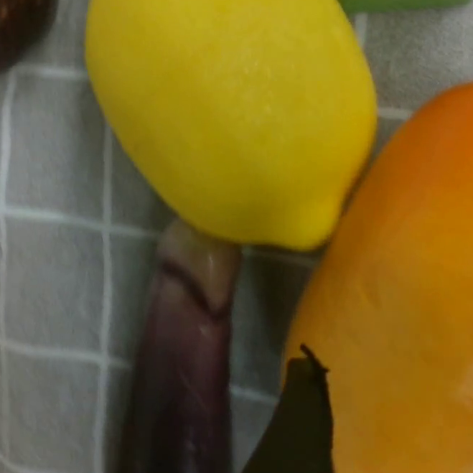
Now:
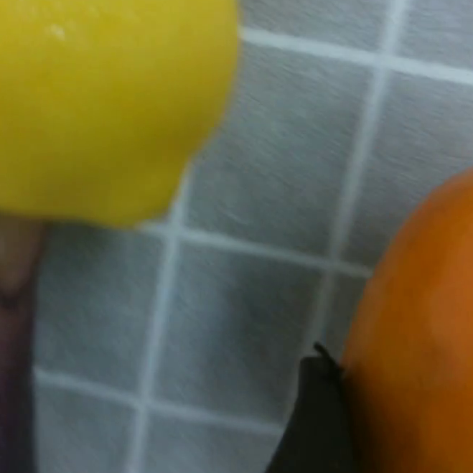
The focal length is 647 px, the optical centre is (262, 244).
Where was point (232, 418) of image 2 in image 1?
hidden
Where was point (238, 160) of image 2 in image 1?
hidden
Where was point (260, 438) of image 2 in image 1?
hidden
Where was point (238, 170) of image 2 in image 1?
hidden
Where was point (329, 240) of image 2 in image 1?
hidden
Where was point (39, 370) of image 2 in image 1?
[235, 384]
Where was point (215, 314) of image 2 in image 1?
hidden
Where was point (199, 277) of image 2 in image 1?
hidden
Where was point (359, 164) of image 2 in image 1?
out of view
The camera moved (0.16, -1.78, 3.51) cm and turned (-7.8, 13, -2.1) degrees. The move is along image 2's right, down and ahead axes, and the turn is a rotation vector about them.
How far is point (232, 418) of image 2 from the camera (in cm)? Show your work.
Same point in image 1: hidden, so can't triangulate
Depth ≈ 17.1 cm
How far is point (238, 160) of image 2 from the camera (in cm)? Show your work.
Same point in image 1: hidden, so can't triangulate
Depth ≈ 14.8 cm
